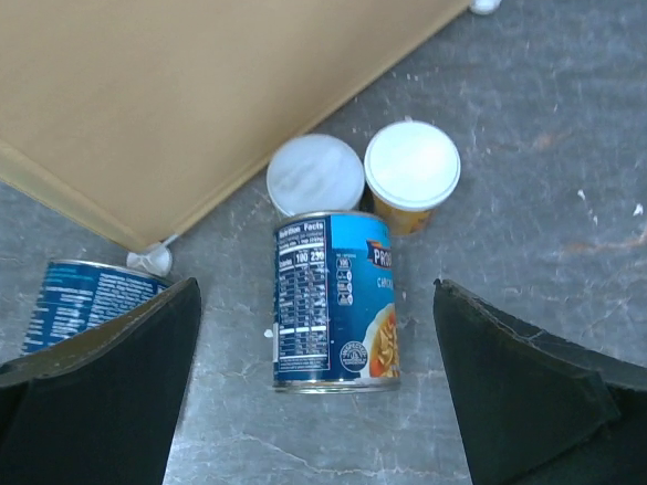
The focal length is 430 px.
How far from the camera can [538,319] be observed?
33.8 cm

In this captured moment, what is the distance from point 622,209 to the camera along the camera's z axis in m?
0.36

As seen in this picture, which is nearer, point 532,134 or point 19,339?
point 19,339

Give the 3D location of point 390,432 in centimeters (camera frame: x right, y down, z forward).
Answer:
(4.9, 14.0, 31.5)

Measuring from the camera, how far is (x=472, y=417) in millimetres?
113

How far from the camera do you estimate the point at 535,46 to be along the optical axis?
0.41 m

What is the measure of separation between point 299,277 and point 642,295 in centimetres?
28.0

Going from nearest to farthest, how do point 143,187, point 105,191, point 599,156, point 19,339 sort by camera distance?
point 105,191 < point 143,187 < point 19,339 < point 599,156

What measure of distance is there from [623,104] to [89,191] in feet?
1.46

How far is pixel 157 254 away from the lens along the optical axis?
344mm

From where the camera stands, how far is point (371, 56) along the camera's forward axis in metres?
0.35

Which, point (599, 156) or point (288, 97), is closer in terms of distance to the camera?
point (288, 97)

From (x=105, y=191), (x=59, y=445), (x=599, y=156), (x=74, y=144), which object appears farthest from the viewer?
(x=599, y=156)

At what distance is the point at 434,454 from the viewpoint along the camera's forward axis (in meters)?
0.31

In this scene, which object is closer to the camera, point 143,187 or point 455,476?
point 143,187

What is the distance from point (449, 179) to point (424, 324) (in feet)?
0.38

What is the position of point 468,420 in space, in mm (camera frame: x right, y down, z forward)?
(39, 49, 117)

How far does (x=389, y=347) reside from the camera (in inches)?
10.51

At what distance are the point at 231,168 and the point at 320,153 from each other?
7.4 centimetres

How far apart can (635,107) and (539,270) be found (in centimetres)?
18.7

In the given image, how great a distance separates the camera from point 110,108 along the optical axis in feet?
0.68

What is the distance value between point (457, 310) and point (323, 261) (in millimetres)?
146

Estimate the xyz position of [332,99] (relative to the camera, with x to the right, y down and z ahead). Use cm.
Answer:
(0.7, -11.9, 36.1)
